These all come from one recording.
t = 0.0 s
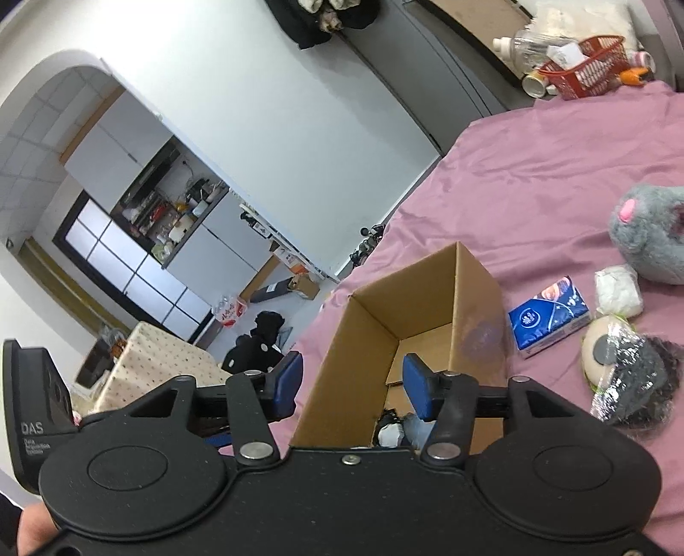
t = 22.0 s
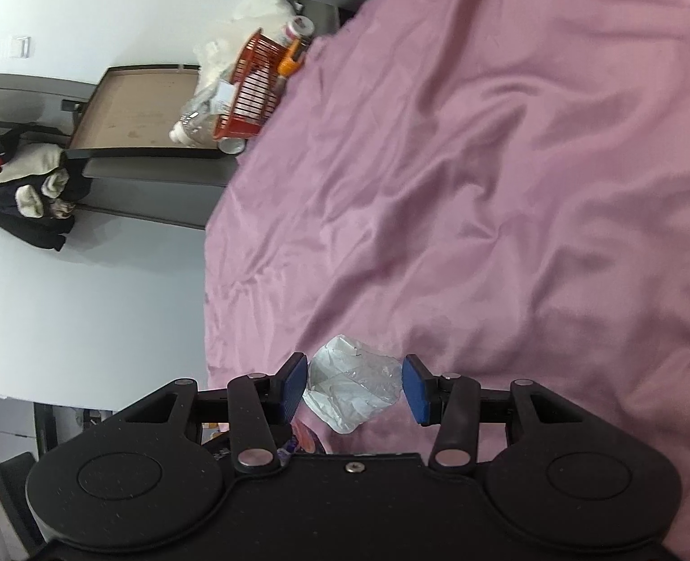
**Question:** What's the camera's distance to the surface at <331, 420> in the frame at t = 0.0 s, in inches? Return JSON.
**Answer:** {"estimate_in": 10.8}

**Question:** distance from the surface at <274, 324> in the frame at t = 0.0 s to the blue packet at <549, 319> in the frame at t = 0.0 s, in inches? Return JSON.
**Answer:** {"estimate_in": 62.7}

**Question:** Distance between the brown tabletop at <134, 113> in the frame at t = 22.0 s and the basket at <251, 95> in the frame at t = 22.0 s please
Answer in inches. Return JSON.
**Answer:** {"estimate_in": 17.3}

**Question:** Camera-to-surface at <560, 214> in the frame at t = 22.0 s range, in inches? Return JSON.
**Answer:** {"estimate_in": 5.0}

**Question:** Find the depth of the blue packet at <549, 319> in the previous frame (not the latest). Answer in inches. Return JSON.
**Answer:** {"estimate_in": 8.7}

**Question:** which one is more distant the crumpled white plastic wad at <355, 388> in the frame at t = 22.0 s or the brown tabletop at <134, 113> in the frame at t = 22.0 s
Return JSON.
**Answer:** {"estimate": "brown tabletop"}

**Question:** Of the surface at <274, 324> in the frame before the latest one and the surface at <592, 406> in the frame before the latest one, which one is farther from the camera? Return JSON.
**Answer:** {"estimate": "surface at <274, 324> in the frame before the latest one"}

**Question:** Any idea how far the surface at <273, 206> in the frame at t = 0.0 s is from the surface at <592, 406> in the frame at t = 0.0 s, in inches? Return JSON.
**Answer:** {"estimate_in": 54.0}

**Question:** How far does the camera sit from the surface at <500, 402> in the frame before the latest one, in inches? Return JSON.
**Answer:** {"estimate_in": 3.3}

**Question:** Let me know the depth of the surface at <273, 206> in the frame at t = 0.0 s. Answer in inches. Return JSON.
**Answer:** {"estimate_in": 53.4}

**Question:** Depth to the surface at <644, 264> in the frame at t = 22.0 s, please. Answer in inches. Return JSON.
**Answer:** {"estimate_in": 3.8}

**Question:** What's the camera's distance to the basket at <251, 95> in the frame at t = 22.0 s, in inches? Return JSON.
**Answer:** {"estimate_in": 18.2}

